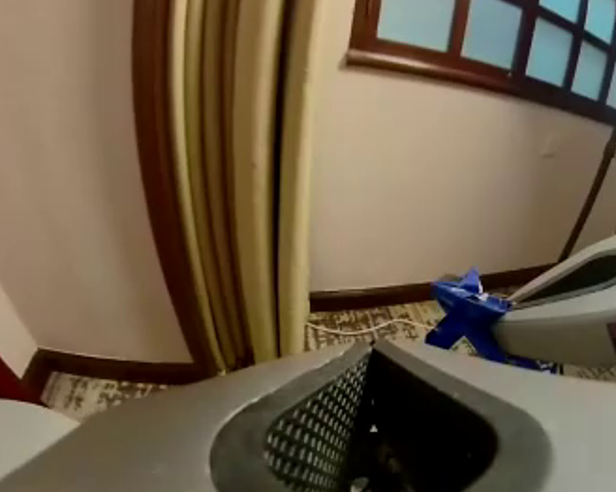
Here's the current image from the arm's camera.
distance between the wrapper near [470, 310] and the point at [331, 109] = 71.6 centimetres
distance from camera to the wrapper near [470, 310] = 14.9 centimetres
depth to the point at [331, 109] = 72.9 centimetres
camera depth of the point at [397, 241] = 101.2 centimetres
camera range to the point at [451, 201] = 93.1 centimetres
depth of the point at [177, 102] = 46.5 centimetres
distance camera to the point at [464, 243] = 105.2 centimetres
